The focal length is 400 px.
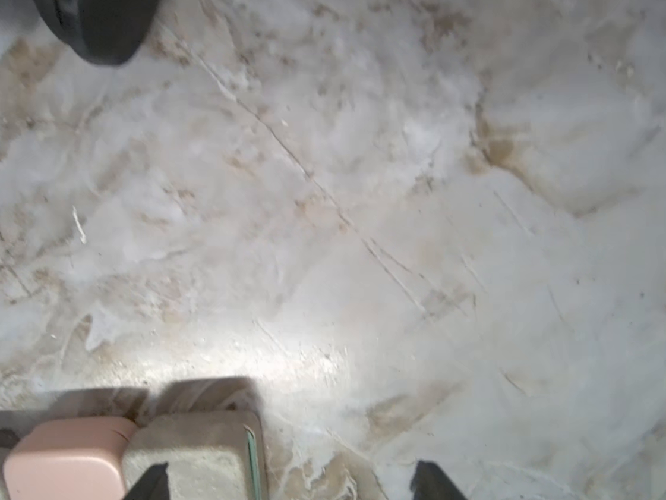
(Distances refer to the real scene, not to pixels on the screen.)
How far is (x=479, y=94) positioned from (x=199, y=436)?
212mm

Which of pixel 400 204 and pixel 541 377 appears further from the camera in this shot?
pixel 541 377

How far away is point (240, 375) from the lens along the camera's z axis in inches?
8.86

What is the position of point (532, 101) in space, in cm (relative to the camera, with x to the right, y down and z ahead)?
(9.2, -6.4, 20.0)

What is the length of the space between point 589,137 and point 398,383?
149mm

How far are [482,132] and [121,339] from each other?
0.709 ft

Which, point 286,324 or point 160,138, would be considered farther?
point 286,324

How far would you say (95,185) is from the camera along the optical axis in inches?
7.72

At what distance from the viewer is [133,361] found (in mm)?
219

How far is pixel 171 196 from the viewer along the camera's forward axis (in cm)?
20.0

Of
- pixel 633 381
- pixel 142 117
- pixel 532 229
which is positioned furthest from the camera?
pixel 633 381

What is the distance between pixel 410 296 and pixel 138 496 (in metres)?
0.164

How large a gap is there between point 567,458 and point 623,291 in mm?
97

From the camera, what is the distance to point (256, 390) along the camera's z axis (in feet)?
0.746

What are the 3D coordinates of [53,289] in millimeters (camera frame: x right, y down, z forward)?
(-155, 21, 207)

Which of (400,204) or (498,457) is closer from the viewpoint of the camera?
(400,204)

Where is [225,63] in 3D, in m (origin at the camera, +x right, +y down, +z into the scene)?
(-0.052, -0.082, 0.187)

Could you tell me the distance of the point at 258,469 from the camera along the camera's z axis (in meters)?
0.220

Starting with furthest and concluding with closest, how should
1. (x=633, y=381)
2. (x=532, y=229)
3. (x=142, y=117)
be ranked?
(x=633, y=381) → (x=532, y=229) → (x=142, y=117)

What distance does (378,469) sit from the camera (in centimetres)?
24.3

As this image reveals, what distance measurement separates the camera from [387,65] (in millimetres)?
192

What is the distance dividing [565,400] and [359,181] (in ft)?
0.540

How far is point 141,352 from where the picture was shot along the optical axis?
8.60 inches
